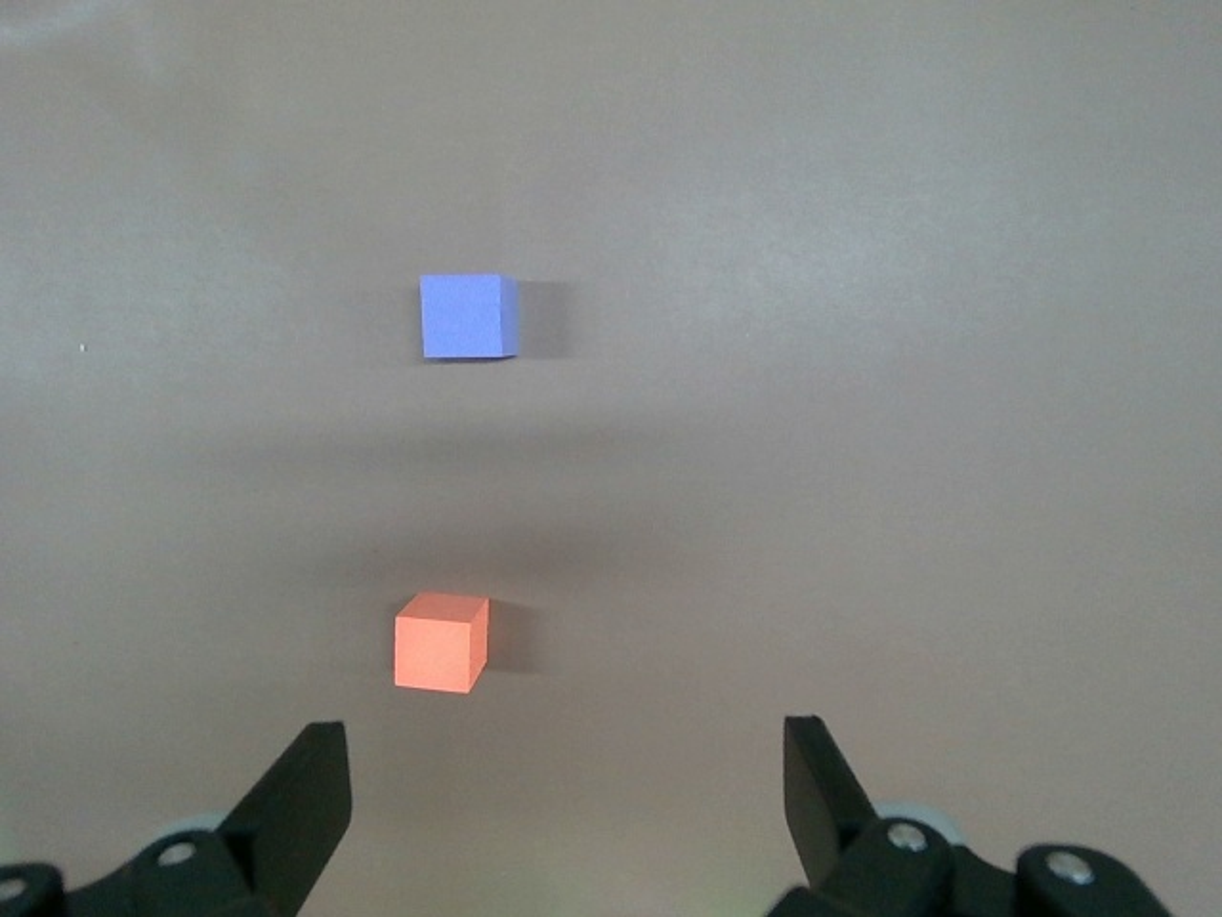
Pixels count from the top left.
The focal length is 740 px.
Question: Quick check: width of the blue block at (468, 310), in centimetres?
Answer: 7 centimetres

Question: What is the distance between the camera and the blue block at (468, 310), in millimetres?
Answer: 538 millimetres

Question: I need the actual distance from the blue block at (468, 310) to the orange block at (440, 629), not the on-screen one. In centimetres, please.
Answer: 25 centimetres

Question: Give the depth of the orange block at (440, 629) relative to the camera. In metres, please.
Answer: 0.59 metres

